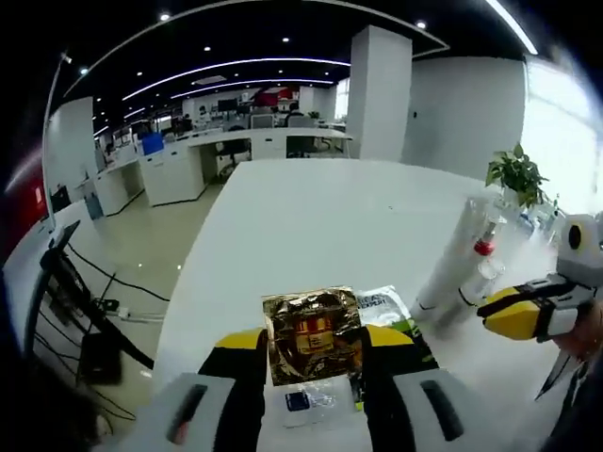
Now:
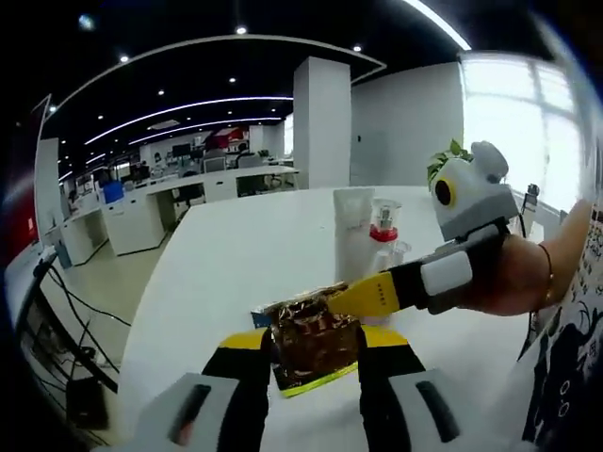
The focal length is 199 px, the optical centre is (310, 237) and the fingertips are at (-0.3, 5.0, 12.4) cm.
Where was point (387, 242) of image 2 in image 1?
[487, 256]
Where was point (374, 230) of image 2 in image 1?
[480, 243]
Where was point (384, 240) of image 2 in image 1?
[484, 253]
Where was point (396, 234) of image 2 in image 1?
[492, 247]
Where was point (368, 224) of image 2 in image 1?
[475, 239]
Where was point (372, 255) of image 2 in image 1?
[472, 268]
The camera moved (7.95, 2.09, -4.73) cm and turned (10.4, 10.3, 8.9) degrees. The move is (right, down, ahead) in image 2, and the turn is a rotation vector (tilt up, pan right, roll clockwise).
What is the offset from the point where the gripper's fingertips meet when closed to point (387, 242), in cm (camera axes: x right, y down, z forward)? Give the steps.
In image 1: (487, 256)
Lens distortion: too large to triangulate
Depth: about 24.8 cm
Right of the camera: about 10.2 cm
Down from the camera: about 0.7 cm
From the fingertips = (right, down, depth) - fingertips = (10.2, 0.7, 24.8) - (-0.3, 5.0, 12.4) = (10.5, -4.3, 12.4) cm
Between the fingers? no
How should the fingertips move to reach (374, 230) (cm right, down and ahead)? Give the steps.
In image 1: (480, 243)
Lens distortion: too large to triangulate
Depth: about 25.4 cm
Right of the camera: about 8.5 cm
Down from the camera: about -0.9 cm
From the fingertips = (right, down, depth) - fingertips = (8.5, -0.9, 25.4) - (-0.3, 5.0, 12.4) = (8.8, -5.9, 13.0) cm
Between the fingers? no
